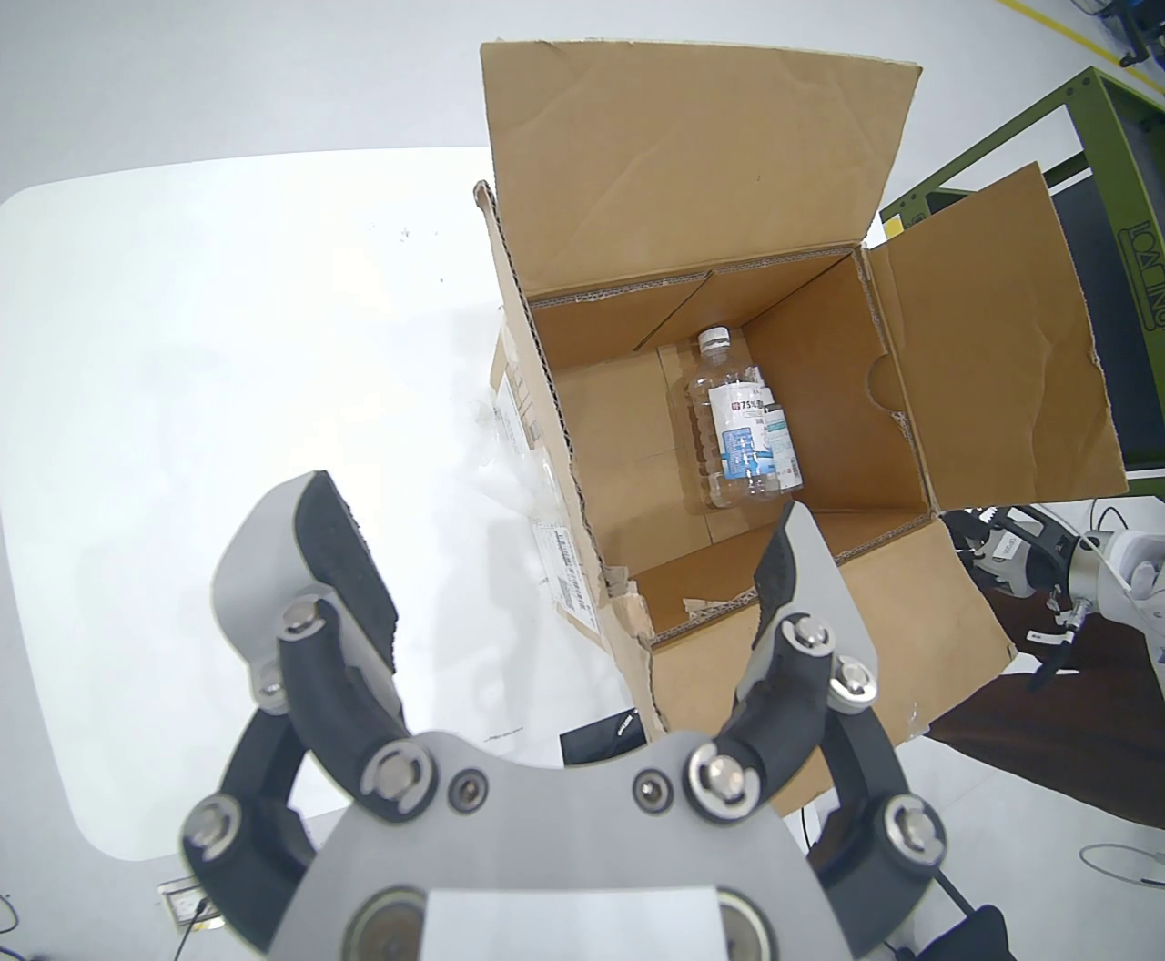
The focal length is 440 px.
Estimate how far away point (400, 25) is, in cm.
107.8
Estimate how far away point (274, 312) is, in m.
0.378
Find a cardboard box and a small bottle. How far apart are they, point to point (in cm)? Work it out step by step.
Cardboard box: at (677, 188), depth ≈ 26.0 cm
Small bottle: at (725, 395), depth ≈ 42.0 cm
Gap in the image plane ≈ 12.8 cm
Depth gap = 42.0 − 26.0 = 16.0 cm
Distance = √(gap in the image plane² + depth gap²) = √(12.8² + 16.0²) = 20.5 cm
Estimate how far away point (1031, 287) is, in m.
0.259
